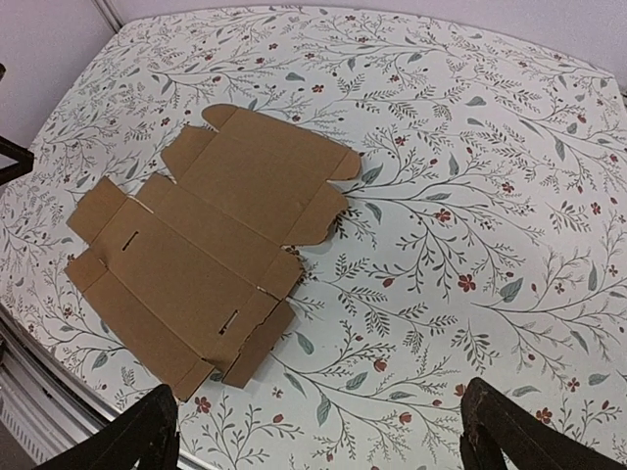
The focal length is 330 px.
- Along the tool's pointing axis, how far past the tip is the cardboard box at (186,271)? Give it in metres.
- 0.237 metres more.
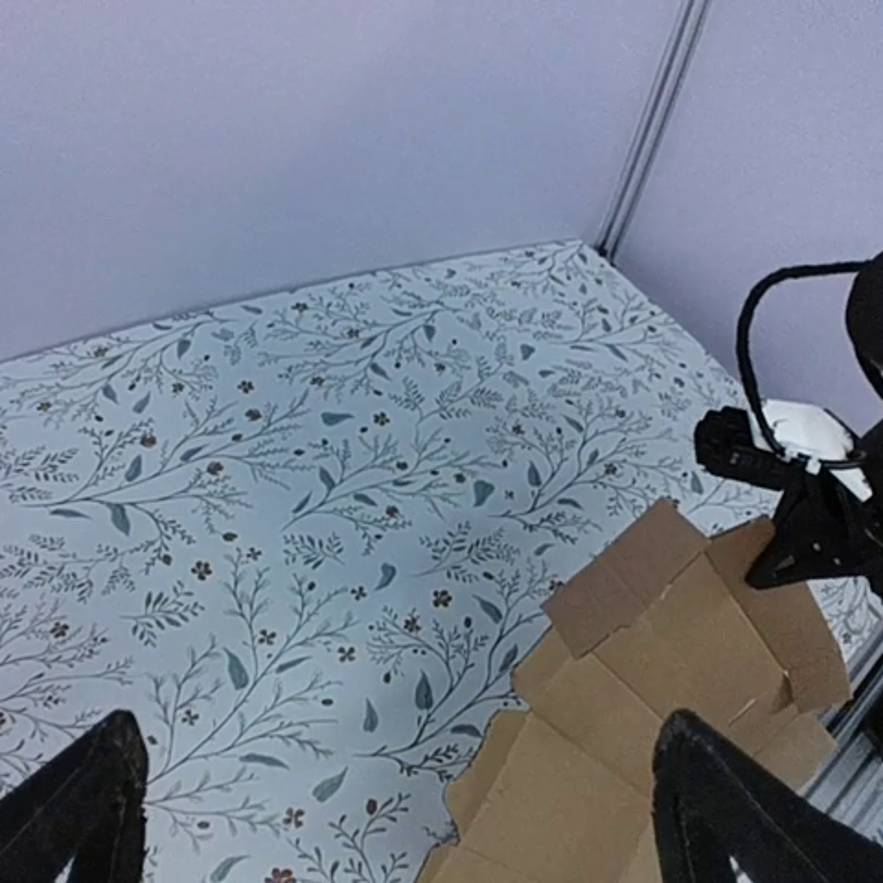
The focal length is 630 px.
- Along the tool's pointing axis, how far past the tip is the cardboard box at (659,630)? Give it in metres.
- 0.198 metres more.
